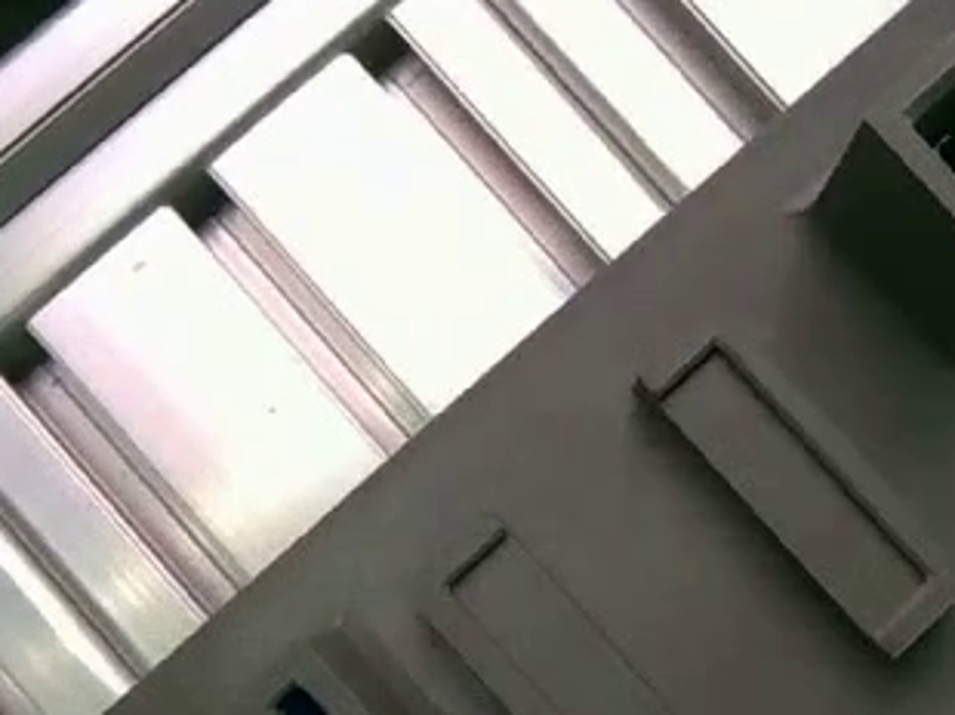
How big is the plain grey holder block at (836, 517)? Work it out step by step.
True span ≈ 5.4 cm
Edges: (689, 361), (934, 621)
Apparent span = sqrt((934 - 689)^2 + (621 - 361)^2) = 357 px
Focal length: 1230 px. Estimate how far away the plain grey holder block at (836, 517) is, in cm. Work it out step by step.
Distance = focal length * true span / apparent span = 1230 * 5.4 / 357 = 18.6 cm
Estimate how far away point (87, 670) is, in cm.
19.8
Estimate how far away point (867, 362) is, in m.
0.196
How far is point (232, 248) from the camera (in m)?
0.205
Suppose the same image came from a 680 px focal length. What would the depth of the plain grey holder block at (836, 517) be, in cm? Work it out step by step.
Distance = focal length * true span / apparent span = 680 * 5.4 / 357 = 10.3 cm
